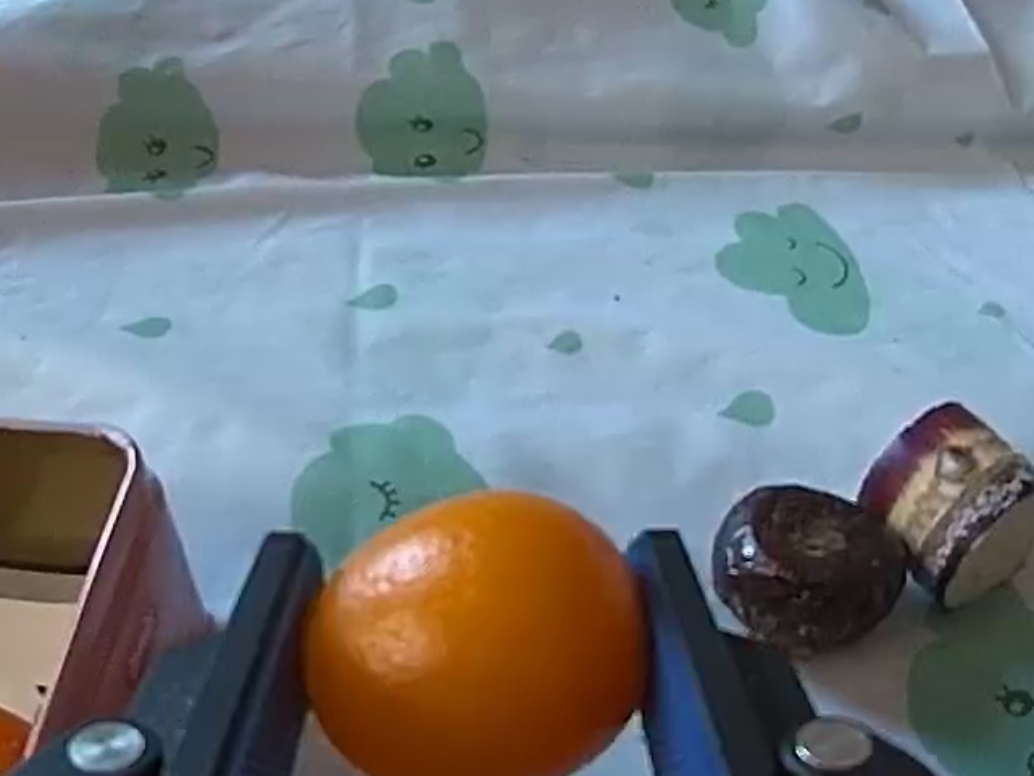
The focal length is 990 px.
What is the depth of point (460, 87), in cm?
32.7
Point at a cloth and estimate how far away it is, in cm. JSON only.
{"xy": [637, 221], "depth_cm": 30.3}
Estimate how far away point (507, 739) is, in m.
0.094
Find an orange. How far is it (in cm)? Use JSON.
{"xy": [476, 644], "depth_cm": 9.6}
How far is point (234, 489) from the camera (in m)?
0.210
